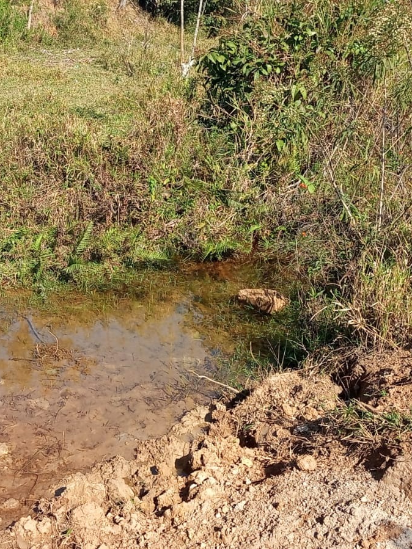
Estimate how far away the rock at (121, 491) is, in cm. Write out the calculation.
Edges: (108, 493), (135, 493)
Physical size ≈ 12.5 cm
Apparent size = 135 − 108 = 27 px
Focal length ≈ 690 px
Depth = focal length × physical size ÷ apparent size = 690 × 12.5 ÷ 27 = 319.4 cm
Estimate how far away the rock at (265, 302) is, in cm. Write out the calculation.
Edges: (238, 291), (285, 307)
Physical size ≈ 35.8 cm
Apparent size = √((285 − 238)² + (307 − 291)²) = 50 px
Depth = focal length × physical size ÷ apparent size = 690 × 35.8 ÷ 50 = 494.0 cm
